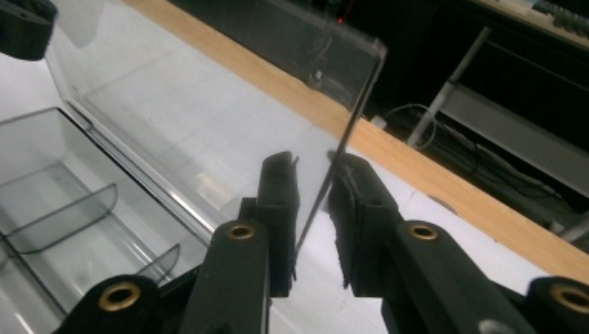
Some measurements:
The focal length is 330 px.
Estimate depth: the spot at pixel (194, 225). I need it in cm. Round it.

17

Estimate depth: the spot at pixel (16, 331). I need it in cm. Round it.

15

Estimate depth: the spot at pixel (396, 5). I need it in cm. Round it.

154

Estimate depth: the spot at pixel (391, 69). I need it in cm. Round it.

158

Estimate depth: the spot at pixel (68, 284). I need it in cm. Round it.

17

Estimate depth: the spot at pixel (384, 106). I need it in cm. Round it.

167

